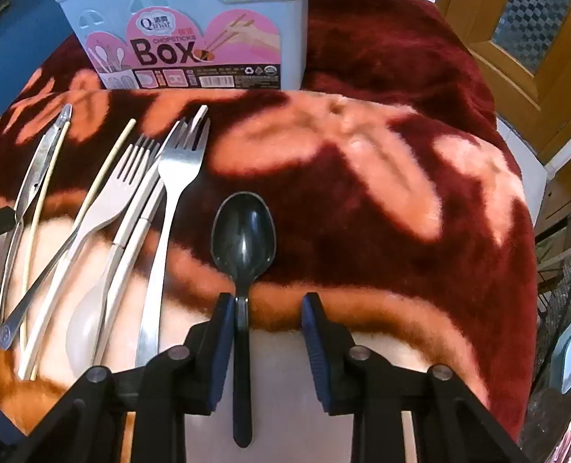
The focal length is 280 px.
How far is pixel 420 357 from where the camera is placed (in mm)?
114

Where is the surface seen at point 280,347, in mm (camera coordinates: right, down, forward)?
(-2, 52, 117)

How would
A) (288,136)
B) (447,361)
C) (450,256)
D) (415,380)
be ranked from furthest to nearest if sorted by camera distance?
1. (288,136)
2. (450,256)
3. (447,361)
4. (415,380)

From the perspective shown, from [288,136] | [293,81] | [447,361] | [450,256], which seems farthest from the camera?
[293,81]

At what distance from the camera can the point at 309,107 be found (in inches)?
6.71

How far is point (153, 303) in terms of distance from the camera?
12.3 cm

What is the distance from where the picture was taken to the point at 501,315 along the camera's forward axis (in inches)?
4.71

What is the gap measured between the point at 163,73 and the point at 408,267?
0.213 meters

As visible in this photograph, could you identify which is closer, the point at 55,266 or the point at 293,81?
the point at 55,266

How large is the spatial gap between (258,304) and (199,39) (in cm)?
16.6

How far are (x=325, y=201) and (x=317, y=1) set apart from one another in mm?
281

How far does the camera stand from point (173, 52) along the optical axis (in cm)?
15.5

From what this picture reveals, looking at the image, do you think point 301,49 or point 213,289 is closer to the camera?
point 213,289

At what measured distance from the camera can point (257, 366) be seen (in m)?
0.114

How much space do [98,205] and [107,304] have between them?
5.9 centimetres

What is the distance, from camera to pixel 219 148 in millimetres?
158

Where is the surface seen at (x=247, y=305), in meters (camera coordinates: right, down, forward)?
(-0.017, 0.033, 0.122)

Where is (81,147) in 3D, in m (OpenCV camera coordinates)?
(-0.152, -0.064, 0.162)

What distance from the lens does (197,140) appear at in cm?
15.3

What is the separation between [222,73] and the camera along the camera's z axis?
17.4 cm

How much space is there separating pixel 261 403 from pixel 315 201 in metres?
0.102

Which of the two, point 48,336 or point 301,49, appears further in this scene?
point 301,49

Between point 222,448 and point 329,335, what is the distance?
0.261 ft
